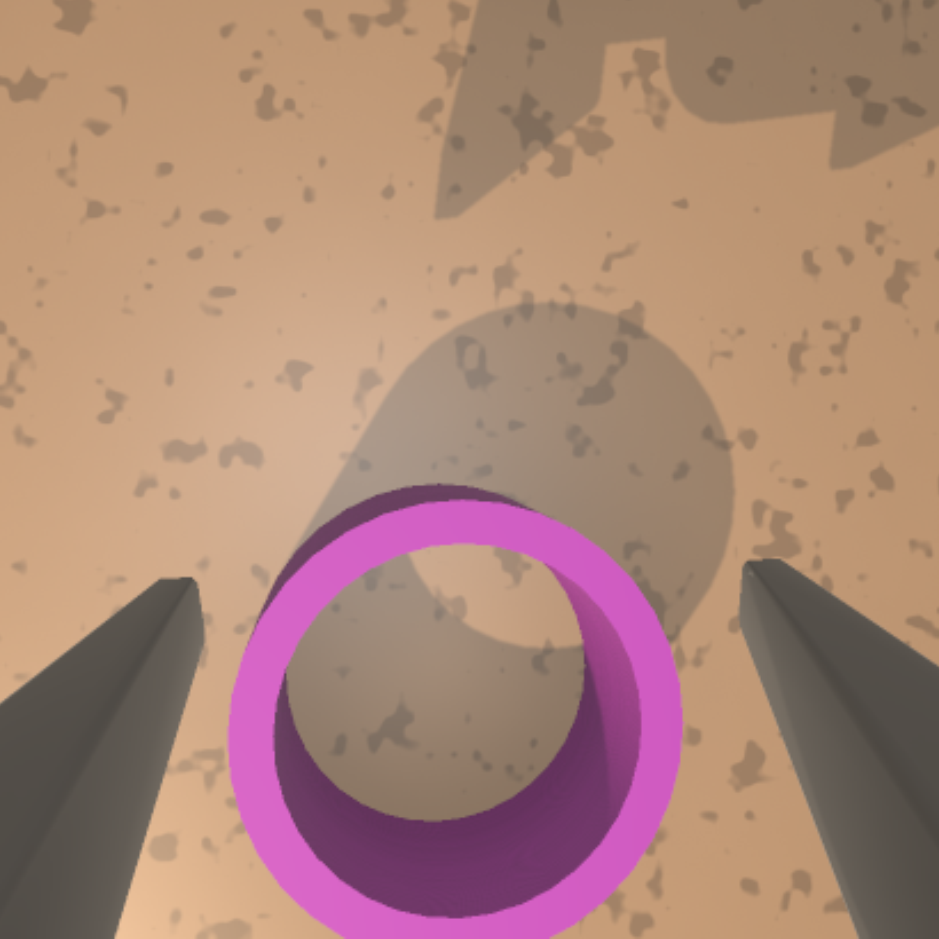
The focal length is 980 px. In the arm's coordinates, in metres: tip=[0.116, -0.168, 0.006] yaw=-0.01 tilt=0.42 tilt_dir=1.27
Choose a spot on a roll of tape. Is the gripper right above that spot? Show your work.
Roll of tape: at (504, 846)
Going straight down, the gripper lands at: (421, 529)
Gap right in the picture ≈ 0.015 m
Gap up in the picture ≈ -0.071 m
Picture right, in the arm's axes = (cos(yaw), sin(yaw)) = (cos(-0.01), sin(-0.01)) = (1.000, -0.010)
Picture up, in the arm's axes = (-sin(yaw), cos(yaw)) = (0.010, 1.000)
Move = gap right × picture right + gap up × picture up = 0.015 × (1.000, -0.010) + (-0.071) × (0.010, 1.000) = (0.014, -0.071) m
Goal = tip + move = (0.116, -0.168) + (0.014, -0.071) = (0.130, -0.239) m
Distance to move = √(0.014² + (-0.071)²) = 0.072 m
Lined up (within 0.02 m)? 0.072 ≥ 0.02, so no
